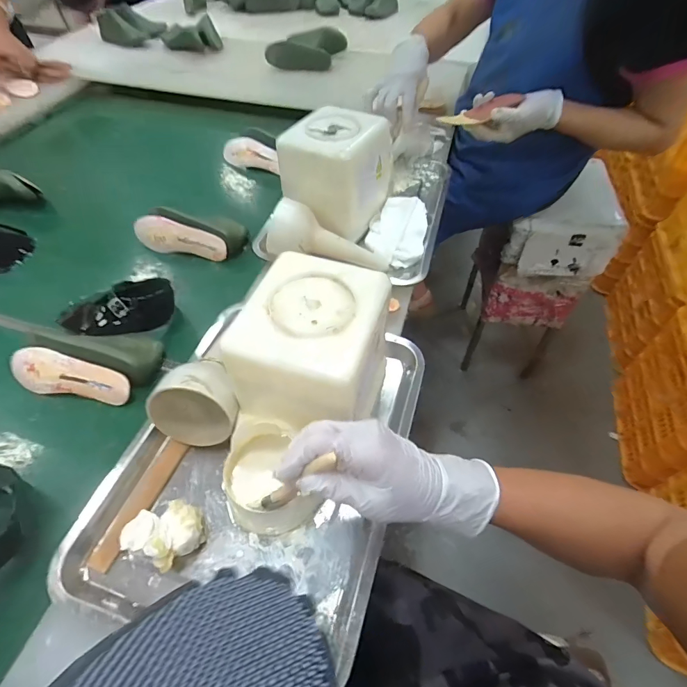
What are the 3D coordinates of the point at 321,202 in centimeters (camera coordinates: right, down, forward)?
(-3.5, -22.5, 63.0)

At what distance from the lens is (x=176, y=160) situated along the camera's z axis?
103.3cm

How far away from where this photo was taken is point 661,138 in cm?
71.1

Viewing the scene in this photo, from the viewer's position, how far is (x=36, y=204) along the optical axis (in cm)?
81.8

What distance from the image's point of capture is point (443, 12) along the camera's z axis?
838 millimetres

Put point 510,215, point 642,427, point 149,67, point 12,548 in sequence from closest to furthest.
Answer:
point 12,548
point 510,215
point 642,427
point 149,67

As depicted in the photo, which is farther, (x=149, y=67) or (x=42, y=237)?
(x=149, y=67)

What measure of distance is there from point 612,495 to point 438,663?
275 mm

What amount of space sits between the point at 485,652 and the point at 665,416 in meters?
0.920

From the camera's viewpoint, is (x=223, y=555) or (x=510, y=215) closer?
(x=223, y=555)

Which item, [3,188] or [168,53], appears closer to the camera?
[3,188]

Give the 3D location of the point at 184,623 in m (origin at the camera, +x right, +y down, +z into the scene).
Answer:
(-0.090, 0.159, 0.224)

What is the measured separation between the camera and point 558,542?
32.0 cm

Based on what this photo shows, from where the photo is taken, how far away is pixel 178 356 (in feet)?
2.033

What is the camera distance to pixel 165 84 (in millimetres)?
1239

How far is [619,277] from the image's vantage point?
59.81 inches

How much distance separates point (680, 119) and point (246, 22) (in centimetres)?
141.3

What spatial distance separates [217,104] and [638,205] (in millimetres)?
1612

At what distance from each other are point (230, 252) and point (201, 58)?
37.39 inches

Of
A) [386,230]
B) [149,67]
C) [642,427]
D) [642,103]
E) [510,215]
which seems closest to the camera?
[386,230]

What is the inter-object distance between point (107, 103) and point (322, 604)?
138.6cm

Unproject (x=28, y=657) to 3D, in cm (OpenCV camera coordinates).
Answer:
(-27.6, 27.5, 34.5)

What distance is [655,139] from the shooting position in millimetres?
725
